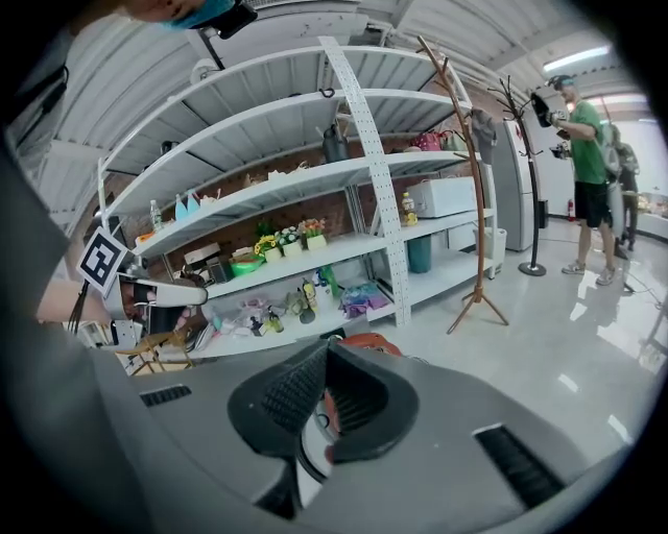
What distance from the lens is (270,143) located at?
36.41 inches

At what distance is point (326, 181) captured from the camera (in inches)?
36.64

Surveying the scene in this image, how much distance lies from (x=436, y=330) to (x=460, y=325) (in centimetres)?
15.9

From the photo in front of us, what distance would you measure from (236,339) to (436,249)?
2.046 meters

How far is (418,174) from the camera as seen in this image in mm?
1304

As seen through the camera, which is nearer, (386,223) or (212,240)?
(386,223)

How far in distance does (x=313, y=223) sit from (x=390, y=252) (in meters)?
0.488

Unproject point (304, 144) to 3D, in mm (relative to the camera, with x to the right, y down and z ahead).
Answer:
(-206, -1000, 1091)

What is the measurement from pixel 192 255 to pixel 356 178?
4.564ft

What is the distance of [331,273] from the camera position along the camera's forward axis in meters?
1.253

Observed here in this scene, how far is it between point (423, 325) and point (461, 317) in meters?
0.249

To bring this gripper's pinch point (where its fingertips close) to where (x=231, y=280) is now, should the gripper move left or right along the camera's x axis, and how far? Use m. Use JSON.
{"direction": "left", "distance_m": 0.566}

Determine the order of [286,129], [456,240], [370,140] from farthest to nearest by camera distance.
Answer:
[456,240]
[286,129]
[370,140]

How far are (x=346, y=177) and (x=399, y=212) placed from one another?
75.8 cm

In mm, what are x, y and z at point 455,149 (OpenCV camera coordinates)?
(866, -809, 764)

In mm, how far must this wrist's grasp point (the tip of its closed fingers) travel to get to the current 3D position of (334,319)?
901

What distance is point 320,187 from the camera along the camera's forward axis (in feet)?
3.501

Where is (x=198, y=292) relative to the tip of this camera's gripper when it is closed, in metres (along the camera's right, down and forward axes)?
(-0.188, -0.015, 0.089)

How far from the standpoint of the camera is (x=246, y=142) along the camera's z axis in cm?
80.3

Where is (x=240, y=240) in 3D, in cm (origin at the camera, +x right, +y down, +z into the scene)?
(-82.5, -24.7, 134.5)

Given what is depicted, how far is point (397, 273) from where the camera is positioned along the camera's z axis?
86.5 cm

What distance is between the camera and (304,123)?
78.1cm

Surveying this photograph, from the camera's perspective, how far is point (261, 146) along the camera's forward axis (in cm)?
92.8

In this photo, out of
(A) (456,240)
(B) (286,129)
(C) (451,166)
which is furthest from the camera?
(A) (456,240)

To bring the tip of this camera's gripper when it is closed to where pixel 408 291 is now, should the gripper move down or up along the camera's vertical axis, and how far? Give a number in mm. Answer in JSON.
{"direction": "down", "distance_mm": 98}

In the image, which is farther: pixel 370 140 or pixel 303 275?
pixel 303 275
